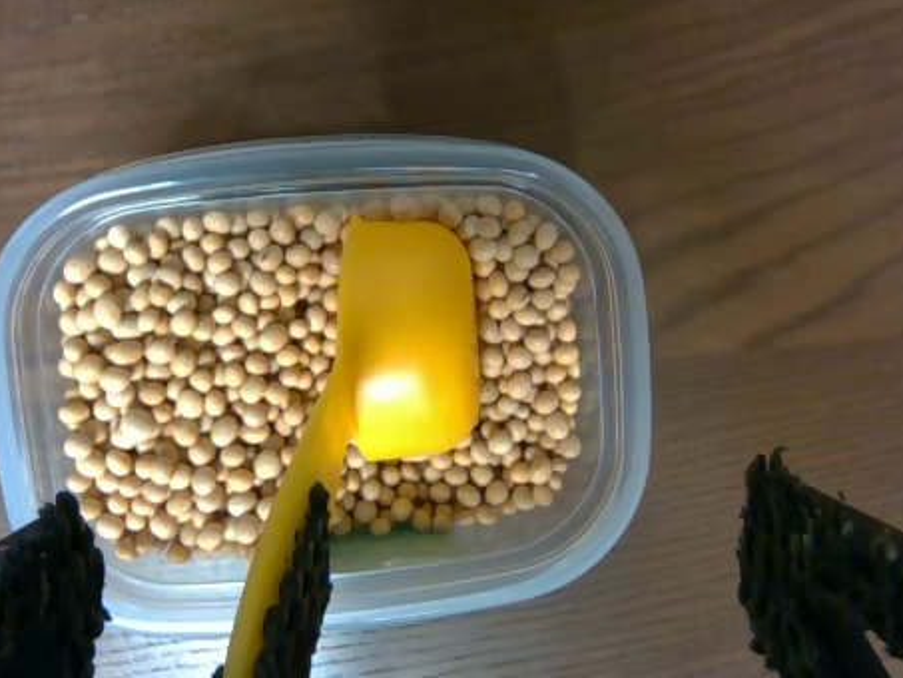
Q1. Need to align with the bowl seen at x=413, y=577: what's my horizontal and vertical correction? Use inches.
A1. right: 0.1, then down: 2.4

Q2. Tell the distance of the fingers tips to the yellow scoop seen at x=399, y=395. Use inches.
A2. 2.4

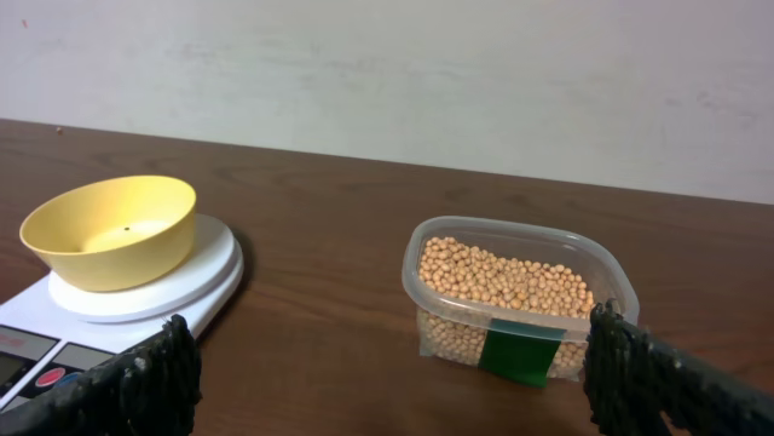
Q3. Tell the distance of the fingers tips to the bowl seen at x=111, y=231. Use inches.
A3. 13.2

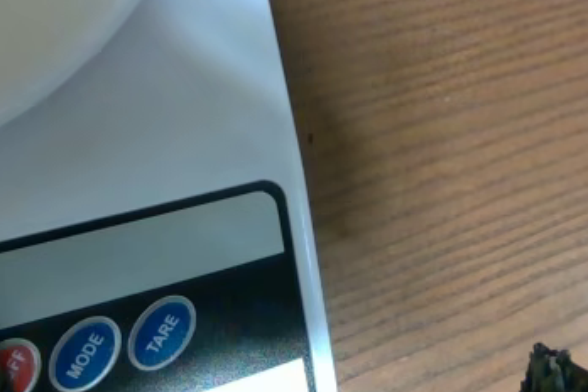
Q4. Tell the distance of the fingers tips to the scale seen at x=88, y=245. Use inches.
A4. 1.5

